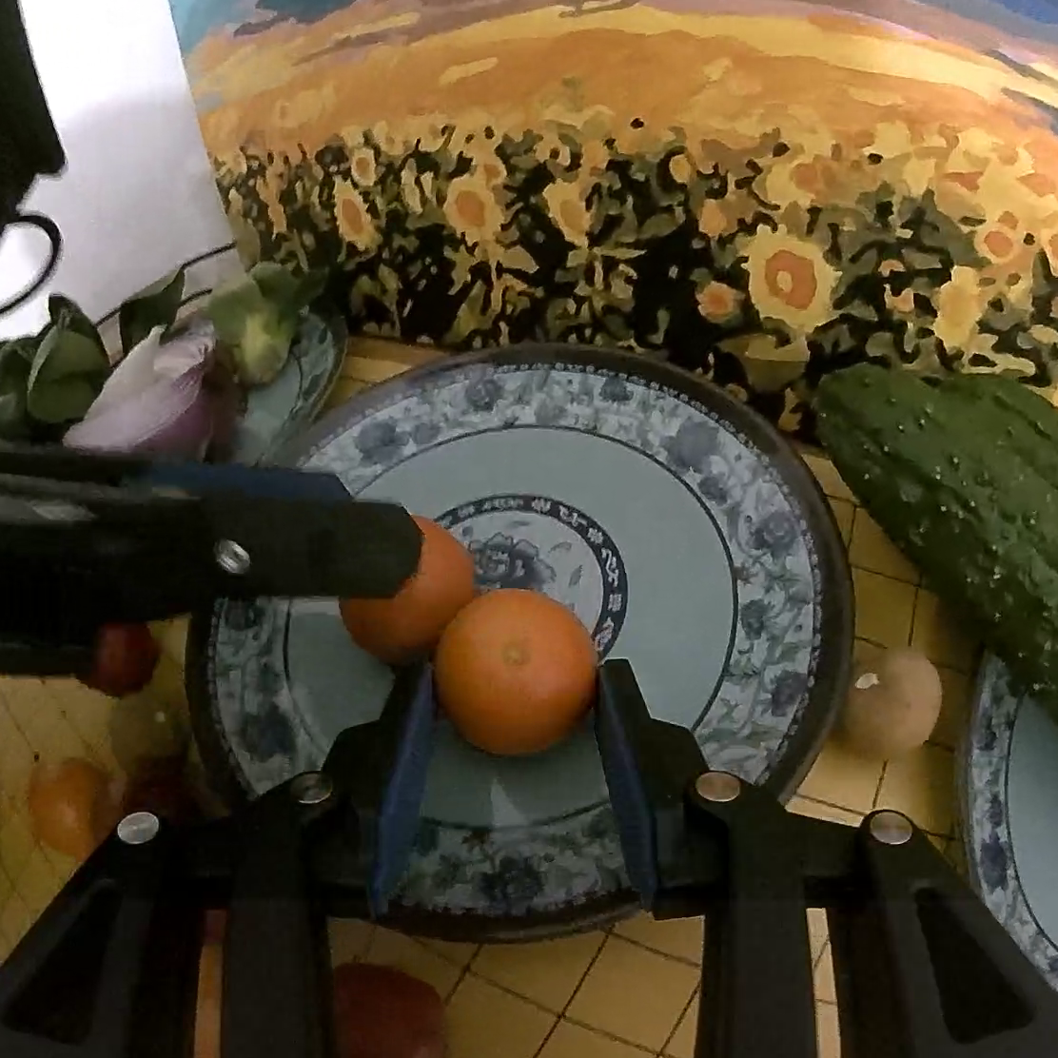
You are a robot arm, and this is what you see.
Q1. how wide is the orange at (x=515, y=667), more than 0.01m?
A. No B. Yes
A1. B

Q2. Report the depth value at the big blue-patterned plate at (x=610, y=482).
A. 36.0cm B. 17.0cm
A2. B

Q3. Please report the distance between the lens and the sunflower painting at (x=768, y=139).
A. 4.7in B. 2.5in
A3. A

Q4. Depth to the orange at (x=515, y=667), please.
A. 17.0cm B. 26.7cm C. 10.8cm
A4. C

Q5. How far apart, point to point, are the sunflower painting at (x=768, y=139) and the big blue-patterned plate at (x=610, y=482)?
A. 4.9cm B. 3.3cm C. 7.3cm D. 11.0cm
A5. D

